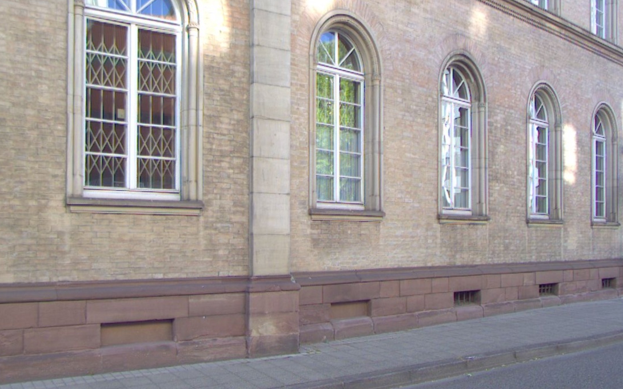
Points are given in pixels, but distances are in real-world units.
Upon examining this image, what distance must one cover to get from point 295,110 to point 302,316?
272 cm

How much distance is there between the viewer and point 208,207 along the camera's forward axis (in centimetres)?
664

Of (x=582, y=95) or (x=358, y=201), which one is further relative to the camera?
(x=582, y=95)

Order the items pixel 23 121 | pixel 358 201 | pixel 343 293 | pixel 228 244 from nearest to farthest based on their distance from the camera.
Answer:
1. pixel 23 121
2. pixel 228 244
3. pixel 343 293
4. pixel 358 201

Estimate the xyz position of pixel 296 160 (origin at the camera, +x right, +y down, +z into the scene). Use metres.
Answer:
(-0.21, -0.45, 7.81)

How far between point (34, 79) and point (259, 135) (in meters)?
2.64

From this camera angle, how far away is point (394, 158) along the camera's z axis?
30.3 ft

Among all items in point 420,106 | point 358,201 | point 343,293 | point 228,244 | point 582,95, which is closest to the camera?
point 228,244

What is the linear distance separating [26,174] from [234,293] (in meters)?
2.66

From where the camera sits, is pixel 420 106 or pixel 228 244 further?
pixel 420 106

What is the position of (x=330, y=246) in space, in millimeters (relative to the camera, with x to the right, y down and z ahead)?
(263, 724, 8211)

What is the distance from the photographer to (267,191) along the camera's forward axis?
703 centimetres

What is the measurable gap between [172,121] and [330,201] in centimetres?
286

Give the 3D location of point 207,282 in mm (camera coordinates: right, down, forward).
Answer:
(-1235, 1001, 6539)

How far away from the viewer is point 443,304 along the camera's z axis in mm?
9797

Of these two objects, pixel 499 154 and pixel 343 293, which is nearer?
pixel 343 293

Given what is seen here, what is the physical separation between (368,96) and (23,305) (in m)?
5.79

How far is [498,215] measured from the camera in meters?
11.4

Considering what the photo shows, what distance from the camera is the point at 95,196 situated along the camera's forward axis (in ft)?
19.4

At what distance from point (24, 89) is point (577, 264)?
1220 cm

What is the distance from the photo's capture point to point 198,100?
21.8 feet

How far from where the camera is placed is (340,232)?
8.34 m

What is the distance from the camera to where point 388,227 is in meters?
9.13
